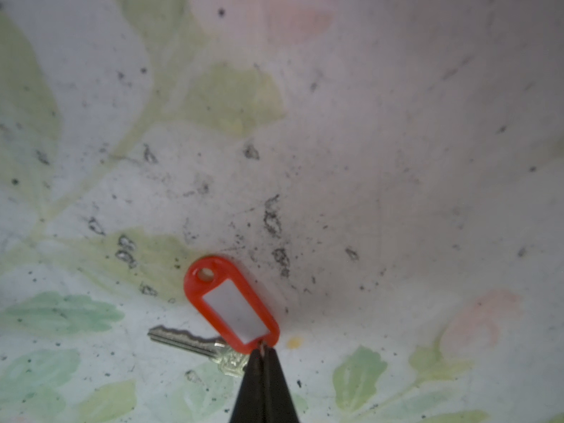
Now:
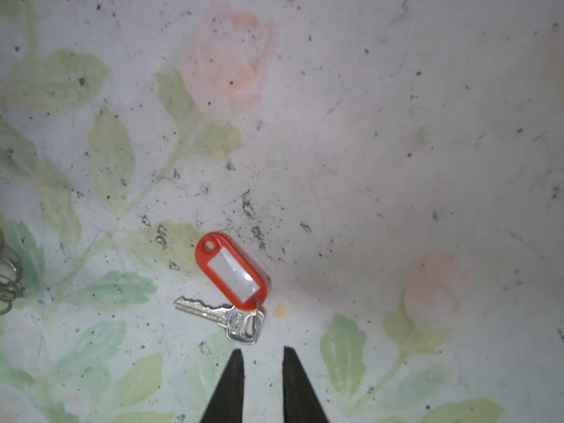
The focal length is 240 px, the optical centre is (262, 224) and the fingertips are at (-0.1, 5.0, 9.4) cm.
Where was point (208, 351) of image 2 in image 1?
[196, 379]
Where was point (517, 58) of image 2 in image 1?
out of view
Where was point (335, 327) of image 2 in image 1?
[356, 358]
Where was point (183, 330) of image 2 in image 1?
[164, 360]
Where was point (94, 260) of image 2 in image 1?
[9, 276]
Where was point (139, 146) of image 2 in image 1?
[65, 88]
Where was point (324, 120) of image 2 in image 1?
[431, 91]
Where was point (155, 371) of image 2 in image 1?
[126, 396]
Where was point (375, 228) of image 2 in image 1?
[443, 262]
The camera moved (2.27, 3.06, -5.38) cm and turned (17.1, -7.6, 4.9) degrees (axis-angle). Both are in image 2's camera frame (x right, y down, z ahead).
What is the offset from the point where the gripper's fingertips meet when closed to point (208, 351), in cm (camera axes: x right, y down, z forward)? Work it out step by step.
Same point in image 1: (196, 379)
Lens distortion: small
With the camera's turn undone = (196, 379) rotated by (-17.1, 7.6, -4.9) degrees = (235, 508)
Parallax in y = 508 - 351 = 157 px
Pixels from centre = 508 - 224 = 284 px
Depth = (focal length * move down - pixels from centre * move ahead) / parallax = (240 * 3.06 - 284 * (-5.38)) / 157 = (734.4 - (-1527.92)) / 157 = 2262.32 / 157 = 14.4 cm
Right of the camera ≈ -3.3 cm
Down from the camera ≈ 7.1 cm
From the fingertips = (right, down, depth) - fingertips = (-3.3, 7.1, 14.4) - (-0.1, 5.0, 9.4) = (-3.2, 2.1, 5.0) cm
Between the fingers? no
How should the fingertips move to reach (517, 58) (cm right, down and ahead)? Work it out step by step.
Same point in image 1: out of view, so can't triangulate
Estimated depth ≈ 11.5 cm
Right of the camera ≈ 12.2 cm
Down from the camera ≈ -7.5 cm
From the fingertips = (right, down, depth) - fingertips = (12.2, -7.5, 11.5) - (-0.1, 5.0, 9.4) = (12.3, -12.5, 2.1) cm
Between the fingers? no
